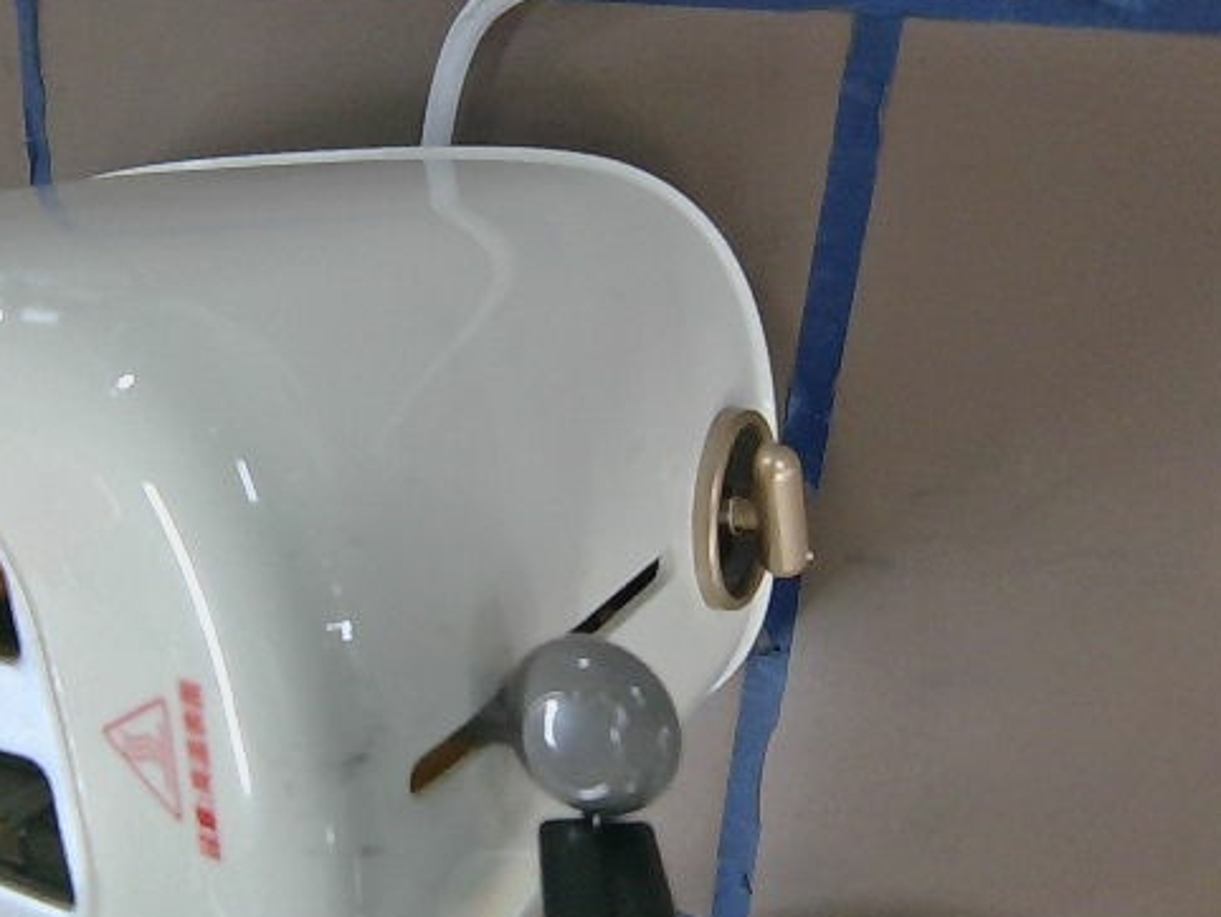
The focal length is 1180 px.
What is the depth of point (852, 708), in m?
0.276
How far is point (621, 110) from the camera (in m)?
0.262
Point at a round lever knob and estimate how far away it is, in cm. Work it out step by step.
Position in the image: (599, 725)
Edge pixels: (517, 668), (667, 780)
Span in the image = sqrt((667 - 517)**2 + (780 - 668)**2) = 187 px
Real span ~ 2.5 cm
Distance = focal length * real span / span in the image = 1180 * 2.5 / 187 = 15.8 cm
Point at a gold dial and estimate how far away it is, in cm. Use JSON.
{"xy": [751, 515], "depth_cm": 22.7}
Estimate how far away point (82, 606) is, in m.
0.145
